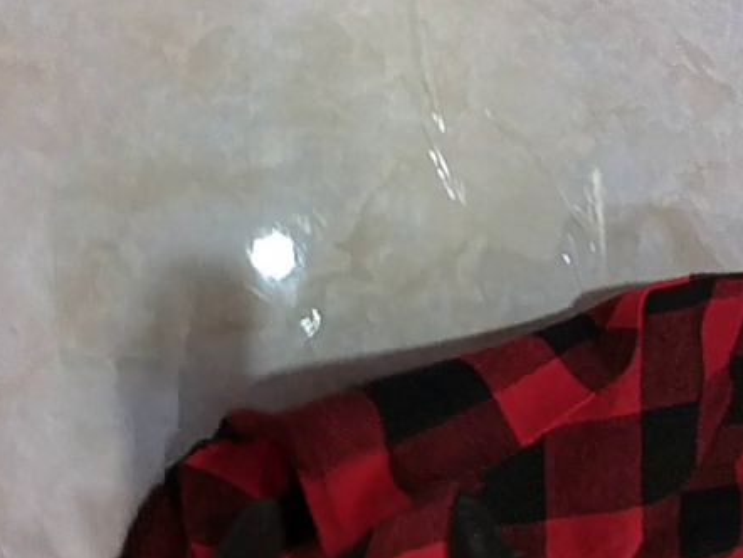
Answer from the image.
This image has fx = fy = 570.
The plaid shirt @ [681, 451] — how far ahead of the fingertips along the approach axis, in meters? Estimated 0.102 m.
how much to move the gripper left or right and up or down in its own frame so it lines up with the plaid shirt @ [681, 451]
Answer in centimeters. Move 15.0 cm right and 10.3 cm down.
